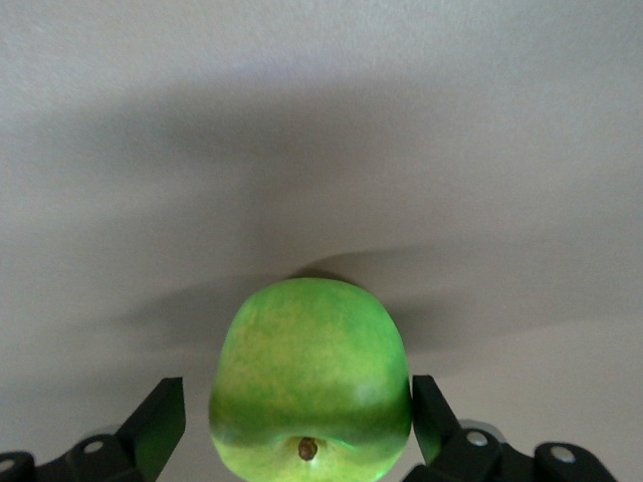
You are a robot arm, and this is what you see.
1. whats the distance to the apple seen at (311, 396) from the gripper fingers
(in centimeters)
The apple seen at (311, 396) is 4.4 centimetres away.
